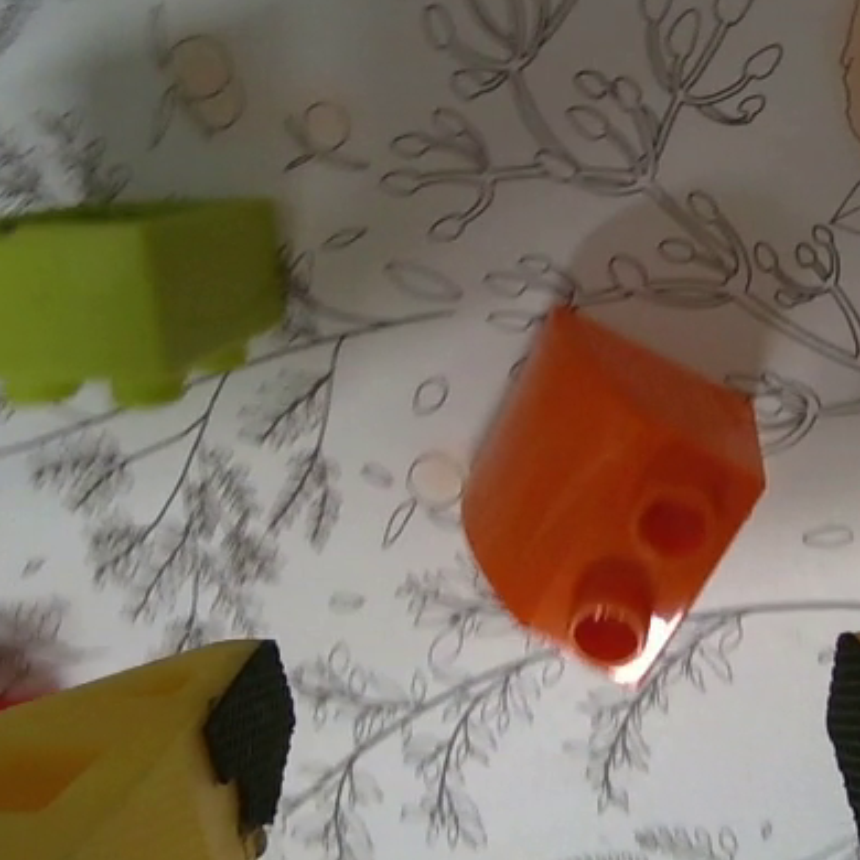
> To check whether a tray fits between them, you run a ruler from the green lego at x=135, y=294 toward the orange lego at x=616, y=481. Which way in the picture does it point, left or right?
right
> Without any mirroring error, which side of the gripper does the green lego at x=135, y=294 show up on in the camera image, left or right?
left
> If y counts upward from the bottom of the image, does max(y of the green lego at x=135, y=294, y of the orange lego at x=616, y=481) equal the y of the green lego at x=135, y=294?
yes
